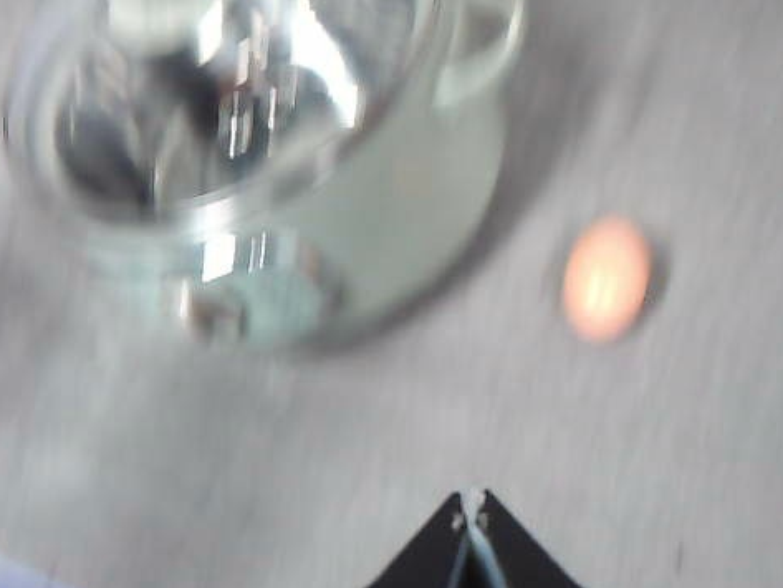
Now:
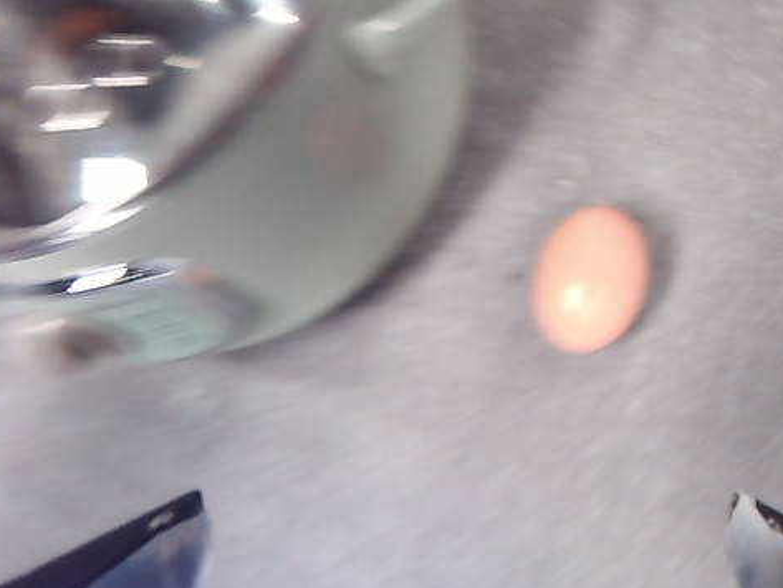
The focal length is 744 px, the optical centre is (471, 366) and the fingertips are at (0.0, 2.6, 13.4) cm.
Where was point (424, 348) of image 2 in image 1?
[474, 335]
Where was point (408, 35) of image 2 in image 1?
[463, 103]
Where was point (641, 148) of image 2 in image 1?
[639, 190]
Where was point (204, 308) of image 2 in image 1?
[313, 282]
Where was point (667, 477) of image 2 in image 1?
[674, 423]
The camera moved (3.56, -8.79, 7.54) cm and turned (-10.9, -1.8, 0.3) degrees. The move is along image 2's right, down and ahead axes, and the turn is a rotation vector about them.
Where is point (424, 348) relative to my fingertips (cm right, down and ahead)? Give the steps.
Match in image 1: (474, 335)
Lens distortion: small
With the camera's turn undone = (474, 335) rotated by (10.9, 1.8, -0.3) degrees = (497, 190)
Disparity in y = 190 - 348 = -158 px
Pixels from centre = 190 - 366 = -176 px
Depth = (focal length × move down - pixels from centre × move ahead) / disparity = (744 × (-8.79) - (-176) × 7.54) / (-158) = (-6539.76 - (-1327.04)) / (-158) = -5212.72 / (-158) = 33.0 cm
Right of the camera = (x - centre x) × depth / focal length = (424 - 471) × 33.0 / 744 = -2.1 cm
Down from the camera = (y - centre y) × depth / focal length = (348 - 366) × 33.0 / 744 = -0.8 cm
From the fingertips = (right, down, depth) - fingertips = (-2.1, -0.8, 33.0) - (0.0, 2.6, 13.4) = (-2.1, -3.4, 19.6) cm
Between the fingers? no
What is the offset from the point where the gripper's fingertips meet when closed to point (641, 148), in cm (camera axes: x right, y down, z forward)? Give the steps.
Match in image 1: (639, 190)
Lens distortion: small
With the camera's turn undone = (639, 190) rotated by (10.9, 1.8, -0.3) degrees = (675, 28)
Disparity in y = 28 - 148 = -120 px
Pixels from centre = 28 - 366 = -338 px
Depth = (focal length × move down - pixels from centre × move ahead) / disparity = (744 × (-8.79) - (-338) × 7.54) / (-120) = (-6539.76 - (-2548.52)) / (-120) = -3991.24 / (-120) = 33.3 cm
Right of the camera = (x - centre x) × depth / focal length = (641 - 471) × 33.3 / 744 = 7.6 cm
Down from the camera = (y - centre y) × depth / focal length = (148 - 366) × 33.3 / 744 = -9.8 cm
From the fingertips = (right, down, depth) - fingertips = (7.6, -9.8, 33.3) - (0.0, 2.6, 13.4) = (7.6, -12.4, 19.9) cm
Between the fingers? no
